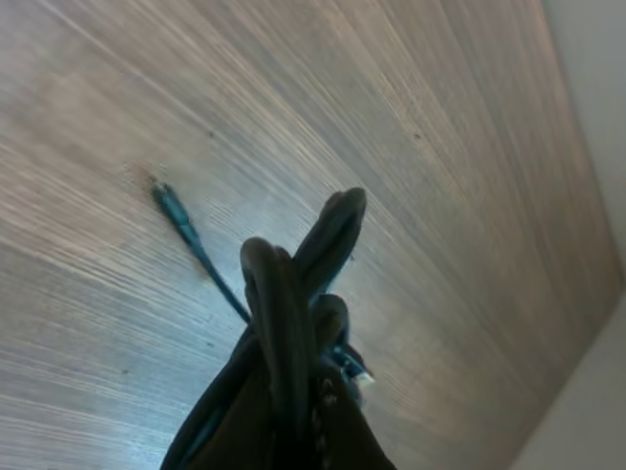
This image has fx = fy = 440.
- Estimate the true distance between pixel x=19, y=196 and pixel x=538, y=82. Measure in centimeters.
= 43.8
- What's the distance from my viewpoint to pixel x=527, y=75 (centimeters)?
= 41.2
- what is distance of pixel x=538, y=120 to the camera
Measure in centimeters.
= 44.9
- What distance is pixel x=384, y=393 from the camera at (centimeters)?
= 46.1
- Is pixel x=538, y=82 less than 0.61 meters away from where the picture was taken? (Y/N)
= Y
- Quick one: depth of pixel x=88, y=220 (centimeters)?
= 23.1
